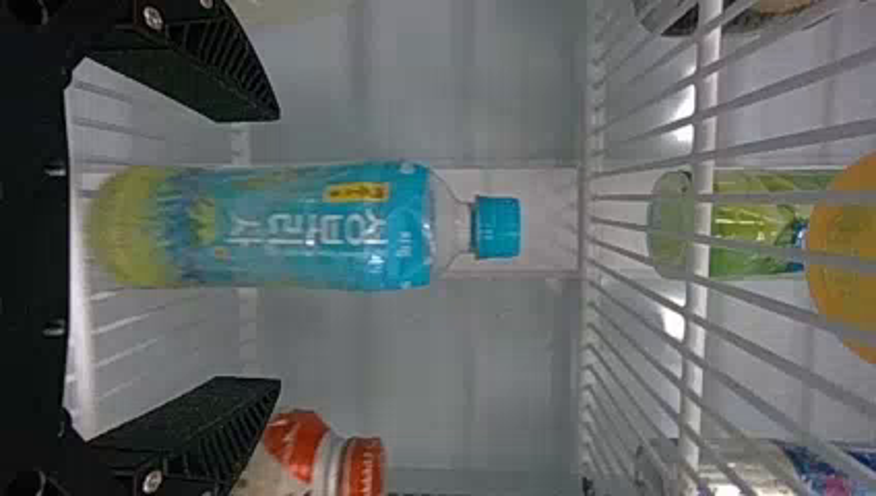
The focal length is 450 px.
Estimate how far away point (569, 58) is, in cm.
36.6
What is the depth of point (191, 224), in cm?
20.4
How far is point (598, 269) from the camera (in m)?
0.352
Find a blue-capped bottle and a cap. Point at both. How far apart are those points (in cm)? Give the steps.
Blue-capped bottle: pixel (360, 226), depth ≈ 19.8 cm
Cap: pixel (496, 211), depth ≈ 21.6 cm
Offset across the image ≈ 6.3 cm
Depth offset = 21.6 - 19.8 = 1.8 cm
Straight-line distance = sqrt(offset across the image^2 + depth offset^2) = sqrt(6.3^2 + 1.8^2) = 6.6 cm
